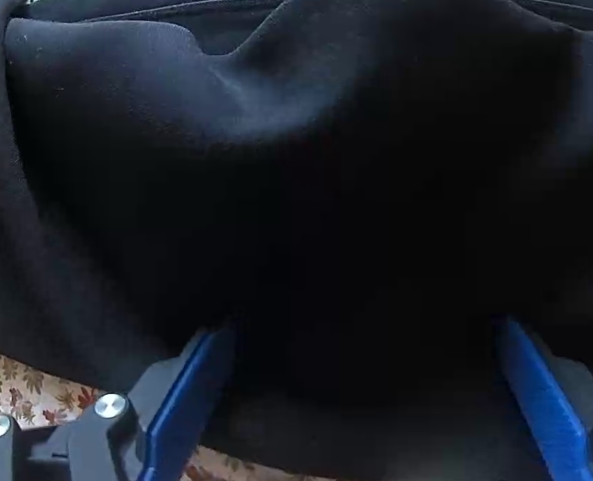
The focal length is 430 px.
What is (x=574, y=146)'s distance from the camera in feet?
0.274

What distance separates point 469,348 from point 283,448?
0.191 feet

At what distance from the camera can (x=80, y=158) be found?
0.347 ft

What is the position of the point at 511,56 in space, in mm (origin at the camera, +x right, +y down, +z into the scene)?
(48, -42, 83)

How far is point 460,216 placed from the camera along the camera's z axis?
3.80 inches

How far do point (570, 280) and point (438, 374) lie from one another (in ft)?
0.136

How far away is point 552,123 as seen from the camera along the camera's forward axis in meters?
0.086

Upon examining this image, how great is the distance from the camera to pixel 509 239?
0.311 feet

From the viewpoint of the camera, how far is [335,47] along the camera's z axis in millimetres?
91

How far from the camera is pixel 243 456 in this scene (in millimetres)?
117

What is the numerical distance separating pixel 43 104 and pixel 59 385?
109mm

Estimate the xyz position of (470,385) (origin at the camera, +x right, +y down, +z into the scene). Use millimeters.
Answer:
(44, 38, 101)

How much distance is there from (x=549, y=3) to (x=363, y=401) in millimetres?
124

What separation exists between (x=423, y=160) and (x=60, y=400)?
0.528 ft

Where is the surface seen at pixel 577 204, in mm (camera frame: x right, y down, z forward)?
(66, -8, 87)

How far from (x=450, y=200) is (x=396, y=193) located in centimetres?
1.3

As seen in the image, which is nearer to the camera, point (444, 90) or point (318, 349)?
point (444, 90)

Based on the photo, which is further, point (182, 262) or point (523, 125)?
point (182, 262)

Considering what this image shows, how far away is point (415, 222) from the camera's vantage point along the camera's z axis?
0.099 metres

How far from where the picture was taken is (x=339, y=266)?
0.105 m
